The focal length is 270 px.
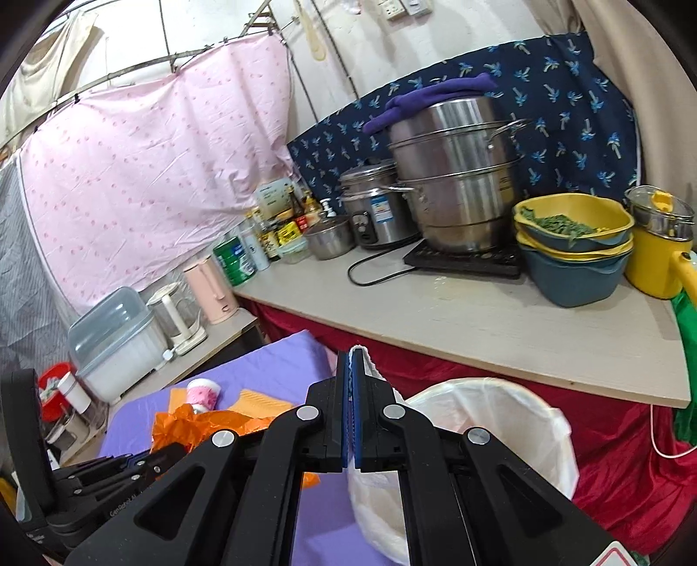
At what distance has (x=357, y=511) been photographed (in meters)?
0.22

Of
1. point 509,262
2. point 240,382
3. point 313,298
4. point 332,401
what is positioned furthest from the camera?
point 313,298

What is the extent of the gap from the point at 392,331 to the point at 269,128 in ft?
3.81

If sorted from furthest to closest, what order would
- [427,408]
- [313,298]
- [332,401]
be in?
[313,298] → [427,408] → [332,401]

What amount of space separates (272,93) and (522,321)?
53.86 inches

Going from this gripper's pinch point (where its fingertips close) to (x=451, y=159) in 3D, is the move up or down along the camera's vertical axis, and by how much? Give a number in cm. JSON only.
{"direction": "up", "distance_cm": 27.8}

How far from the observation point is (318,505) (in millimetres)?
259

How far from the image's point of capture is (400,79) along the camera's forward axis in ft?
2.19

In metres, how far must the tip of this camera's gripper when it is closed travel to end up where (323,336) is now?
0.62

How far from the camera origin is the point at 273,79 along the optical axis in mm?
974

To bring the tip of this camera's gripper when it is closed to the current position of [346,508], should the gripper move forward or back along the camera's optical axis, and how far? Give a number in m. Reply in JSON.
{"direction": "forward", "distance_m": 0.120}

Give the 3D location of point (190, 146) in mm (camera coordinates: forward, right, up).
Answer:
(897, -700, 641)

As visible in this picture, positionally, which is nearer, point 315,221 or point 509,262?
point 509,262

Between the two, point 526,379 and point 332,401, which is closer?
point 332,401

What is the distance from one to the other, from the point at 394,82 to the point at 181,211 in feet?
3.14

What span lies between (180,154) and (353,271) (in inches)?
35.81

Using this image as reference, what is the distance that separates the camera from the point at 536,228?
0.32m

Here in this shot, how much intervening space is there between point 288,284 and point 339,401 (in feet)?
2.64

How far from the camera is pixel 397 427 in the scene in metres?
0.07

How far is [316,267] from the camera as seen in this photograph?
3.001 ft

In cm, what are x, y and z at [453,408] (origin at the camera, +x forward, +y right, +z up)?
(34.8, 15.0, -16.9)

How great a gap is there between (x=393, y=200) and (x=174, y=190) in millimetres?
881

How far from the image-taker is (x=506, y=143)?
0.39 meters

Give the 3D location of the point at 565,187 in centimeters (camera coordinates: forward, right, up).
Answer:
(52.8, 59.7, 29.2)

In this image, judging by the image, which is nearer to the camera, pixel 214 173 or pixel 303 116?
pixel 214 173

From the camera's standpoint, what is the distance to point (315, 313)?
63.2 centimetres

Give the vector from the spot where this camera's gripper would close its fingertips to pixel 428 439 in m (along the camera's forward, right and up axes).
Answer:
(-0.065, 0.020, -0.004)
